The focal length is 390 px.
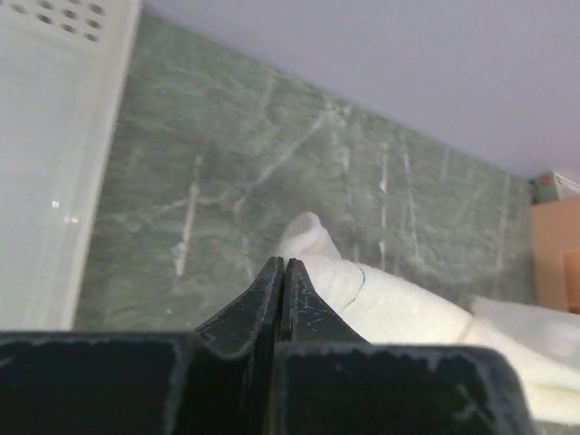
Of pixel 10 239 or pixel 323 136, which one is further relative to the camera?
pixel 323 136

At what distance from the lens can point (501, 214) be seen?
585 mm

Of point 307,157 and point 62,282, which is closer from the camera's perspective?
point 62,282

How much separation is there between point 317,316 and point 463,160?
539 millimetres

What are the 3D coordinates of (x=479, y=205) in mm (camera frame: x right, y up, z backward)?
(277, 18, -558)

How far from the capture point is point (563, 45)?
0.355m

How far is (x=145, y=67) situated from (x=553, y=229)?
61.3 cm

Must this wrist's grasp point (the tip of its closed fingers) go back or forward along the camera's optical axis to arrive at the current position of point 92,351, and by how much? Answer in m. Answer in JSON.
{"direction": "back", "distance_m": 0.116}

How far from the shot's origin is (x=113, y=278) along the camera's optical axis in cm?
29.3

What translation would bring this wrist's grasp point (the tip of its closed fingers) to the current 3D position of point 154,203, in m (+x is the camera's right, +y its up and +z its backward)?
(-0.108, 0.030, -0.169)

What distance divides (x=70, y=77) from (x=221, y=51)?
0.450 ft

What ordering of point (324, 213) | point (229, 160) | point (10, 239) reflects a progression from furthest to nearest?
point (324, 213) > point (229, 160) > point (10, 239)

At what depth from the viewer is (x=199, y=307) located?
0.323 meters

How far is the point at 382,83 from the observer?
1.410 feet

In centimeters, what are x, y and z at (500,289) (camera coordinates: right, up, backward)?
(30.4, -10.4, -54.9)

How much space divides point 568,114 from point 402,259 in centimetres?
27.0

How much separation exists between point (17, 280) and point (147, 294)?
3.30 inches

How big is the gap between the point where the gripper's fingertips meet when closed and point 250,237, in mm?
212

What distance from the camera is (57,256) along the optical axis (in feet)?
0.910

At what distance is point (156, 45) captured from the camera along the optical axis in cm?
34.4

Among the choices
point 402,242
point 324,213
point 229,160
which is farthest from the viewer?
point 402,242

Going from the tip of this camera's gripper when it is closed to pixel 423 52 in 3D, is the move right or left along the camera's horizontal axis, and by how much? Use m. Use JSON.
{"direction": "right", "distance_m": 0.132}

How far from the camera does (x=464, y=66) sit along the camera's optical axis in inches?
15.46

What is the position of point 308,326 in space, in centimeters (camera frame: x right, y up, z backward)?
(0.4, -2.3, -8.2)

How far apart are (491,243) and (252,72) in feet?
1.358

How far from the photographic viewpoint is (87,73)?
0.309 m

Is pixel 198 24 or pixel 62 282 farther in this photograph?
pixel 198 24
